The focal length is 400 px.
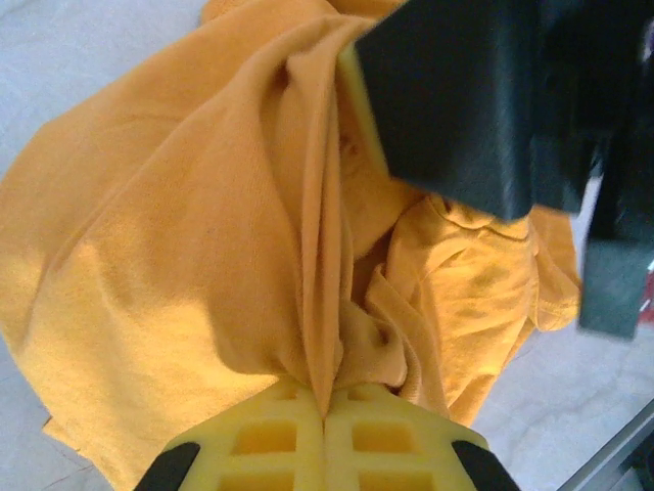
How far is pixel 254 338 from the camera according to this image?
9.1 centimetres

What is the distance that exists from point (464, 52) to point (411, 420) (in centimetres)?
6.3

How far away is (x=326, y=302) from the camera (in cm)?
8.1

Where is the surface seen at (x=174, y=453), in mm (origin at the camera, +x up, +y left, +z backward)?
(-32, 23, -62)

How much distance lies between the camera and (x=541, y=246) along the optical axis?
11.76 inches

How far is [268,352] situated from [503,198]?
2.32 inches

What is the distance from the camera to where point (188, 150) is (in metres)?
0.109

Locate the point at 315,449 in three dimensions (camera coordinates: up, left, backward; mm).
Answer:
(-32, 1, -63)

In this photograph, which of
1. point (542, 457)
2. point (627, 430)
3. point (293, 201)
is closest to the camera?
point (293, 201)

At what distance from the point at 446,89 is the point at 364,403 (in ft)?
0.196

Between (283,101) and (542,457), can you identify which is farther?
(542,457)

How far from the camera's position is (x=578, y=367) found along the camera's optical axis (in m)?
0.317

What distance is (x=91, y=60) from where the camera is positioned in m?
0.214

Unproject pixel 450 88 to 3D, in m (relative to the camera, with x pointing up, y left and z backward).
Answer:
(0.029, -0.023, -0.072)

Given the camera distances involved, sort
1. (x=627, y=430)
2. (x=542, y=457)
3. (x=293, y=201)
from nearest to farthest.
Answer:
(x=293, y=201)
(x=542, y=457)
(x=627, y=430)

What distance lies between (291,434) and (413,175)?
0.193 ft

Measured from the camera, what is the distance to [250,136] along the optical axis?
3.94 inches

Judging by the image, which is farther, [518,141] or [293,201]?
[293,201]

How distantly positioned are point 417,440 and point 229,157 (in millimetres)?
76

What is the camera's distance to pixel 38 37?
0.206 metres

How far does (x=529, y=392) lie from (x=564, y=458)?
0.055m

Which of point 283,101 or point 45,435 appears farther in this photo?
point 45,435

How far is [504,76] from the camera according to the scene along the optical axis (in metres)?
0.065
